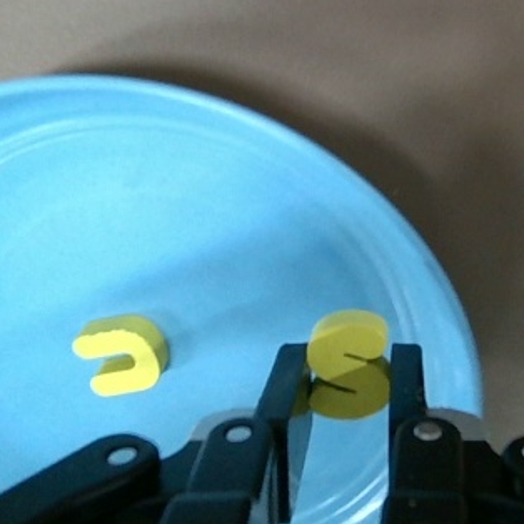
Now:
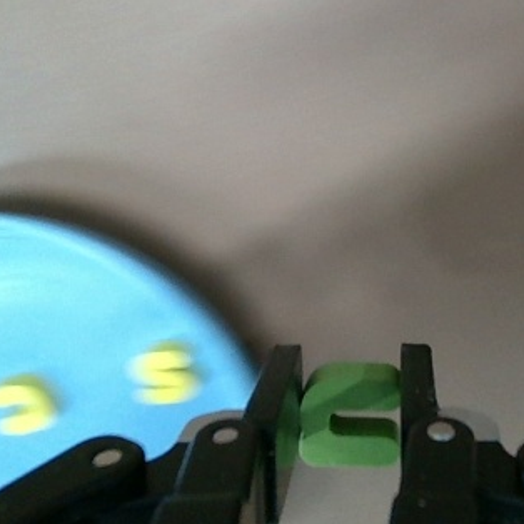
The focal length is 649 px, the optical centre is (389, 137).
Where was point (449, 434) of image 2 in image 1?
on the gripper
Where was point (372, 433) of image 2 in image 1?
moved
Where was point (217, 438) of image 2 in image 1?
on the gripper
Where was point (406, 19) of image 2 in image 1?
out of view
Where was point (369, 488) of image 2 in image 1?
out of view
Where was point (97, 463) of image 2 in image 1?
on the gripper
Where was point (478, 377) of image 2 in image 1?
out of view
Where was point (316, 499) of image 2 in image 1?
hidden
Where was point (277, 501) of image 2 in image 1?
on the gripper
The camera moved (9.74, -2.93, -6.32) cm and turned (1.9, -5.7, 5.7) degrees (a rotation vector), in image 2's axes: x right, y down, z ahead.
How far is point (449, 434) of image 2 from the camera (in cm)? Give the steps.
Same point in image 1: it moves with the camera, so can't triangulate
Depth: about 11.6 cm
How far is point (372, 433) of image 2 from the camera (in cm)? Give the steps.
Same point in image 1: it moved, so can't triangulate
Depth: about 14.5 cm
